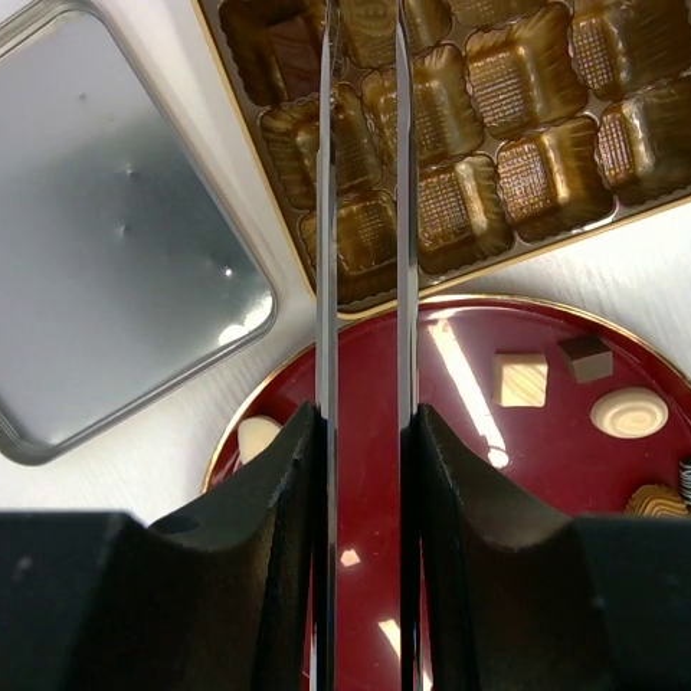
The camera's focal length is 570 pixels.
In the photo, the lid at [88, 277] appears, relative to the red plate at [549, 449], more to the left.
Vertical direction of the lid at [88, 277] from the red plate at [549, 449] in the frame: up
